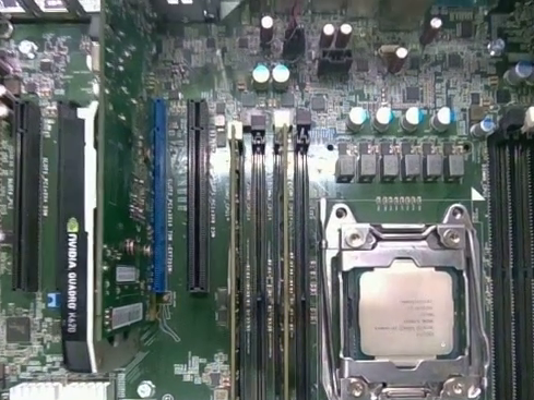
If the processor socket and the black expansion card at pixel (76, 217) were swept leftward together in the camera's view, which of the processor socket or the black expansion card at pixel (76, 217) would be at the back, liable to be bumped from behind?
the processor socket
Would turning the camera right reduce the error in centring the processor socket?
yes
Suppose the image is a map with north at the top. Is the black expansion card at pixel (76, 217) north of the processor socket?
yes
